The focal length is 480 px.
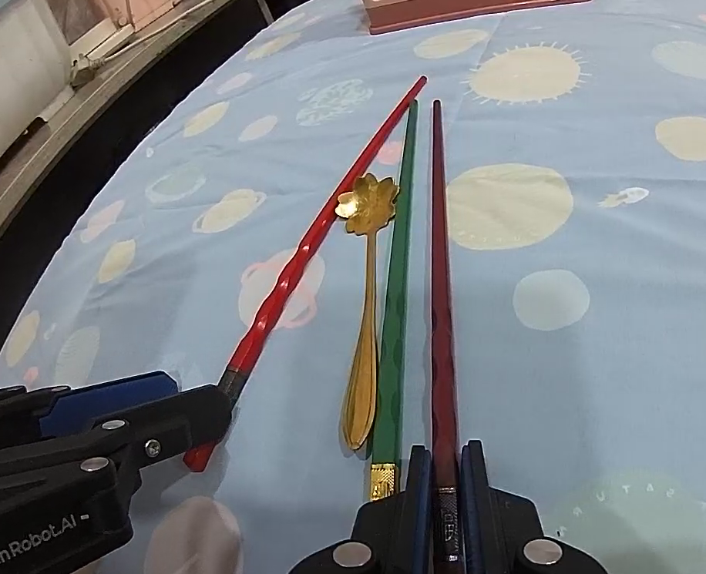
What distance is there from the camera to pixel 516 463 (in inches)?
4.52

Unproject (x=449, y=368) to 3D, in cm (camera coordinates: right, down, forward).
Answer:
(2.9, 2.5, 14.0)

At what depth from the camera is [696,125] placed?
16.5 cm

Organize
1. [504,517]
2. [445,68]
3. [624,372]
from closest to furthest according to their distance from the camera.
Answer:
1. [504,517]
2. [624,372]
3. [445,68]

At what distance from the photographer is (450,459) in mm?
120

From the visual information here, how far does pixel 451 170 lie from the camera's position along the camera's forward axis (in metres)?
0.202

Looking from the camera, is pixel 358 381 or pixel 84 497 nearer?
pixel 84 497

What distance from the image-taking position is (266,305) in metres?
0.187

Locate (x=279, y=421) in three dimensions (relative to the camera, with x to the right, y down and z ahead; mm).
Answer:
(-26, 44, 155)

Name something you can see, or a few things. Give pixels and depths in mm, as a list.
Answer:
- maroon chopstick (441, 287): 162 mm

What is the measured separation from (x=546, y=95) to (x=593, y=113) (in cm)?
3.1

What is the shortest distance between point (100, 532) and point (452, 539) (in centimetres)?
8.4

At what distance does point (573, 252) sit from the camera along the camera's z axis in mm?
150

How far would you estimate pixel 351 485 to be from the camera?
0.130 meters

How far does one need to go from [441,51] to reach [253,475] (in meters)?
0.279

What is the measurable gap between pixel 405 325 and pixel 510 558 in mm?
94

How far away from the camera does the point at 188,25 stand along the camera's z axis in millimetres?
512

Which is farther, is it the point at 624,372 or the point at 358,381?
the point at 358,381
